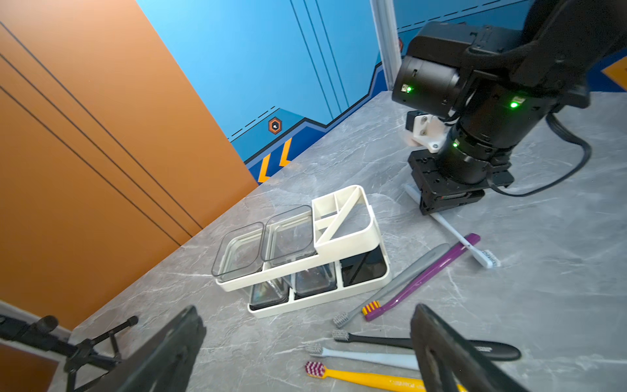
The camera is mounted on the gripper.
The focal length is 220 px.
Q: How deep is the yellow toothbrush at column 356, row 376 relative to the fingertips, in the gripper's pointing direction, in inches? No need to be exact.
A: 3
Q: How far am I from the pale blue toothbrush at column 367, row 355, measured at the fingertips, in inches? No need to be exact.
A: 8
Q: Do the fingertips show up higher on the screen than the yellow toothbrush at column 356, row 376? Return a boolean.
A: true
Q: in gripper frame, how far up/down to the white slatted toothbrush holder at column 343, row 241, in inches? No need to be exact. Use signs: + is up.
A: -3
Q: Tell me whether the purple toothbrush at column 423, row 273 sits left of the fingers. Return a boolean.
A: false
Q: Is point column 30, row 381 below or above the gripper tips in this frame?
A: below
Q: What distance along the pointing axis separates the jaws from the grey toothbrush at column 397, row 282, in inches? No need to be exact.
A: 6
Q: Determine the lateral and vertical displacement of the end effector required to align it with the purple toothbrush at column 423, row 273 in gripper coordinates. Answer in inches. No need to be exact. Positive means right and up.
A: [6, -5]
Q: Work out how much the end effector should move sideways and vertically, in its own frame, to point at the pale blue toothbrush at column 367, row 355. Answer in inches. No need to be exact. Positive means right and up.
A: [3, -7]
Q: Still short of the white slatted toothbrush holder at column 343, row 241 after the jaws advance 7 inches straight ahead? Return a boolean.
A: false
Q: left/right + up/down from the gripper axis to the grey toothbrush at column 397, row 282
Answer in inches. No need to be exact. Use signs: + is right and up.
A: [5, -6]
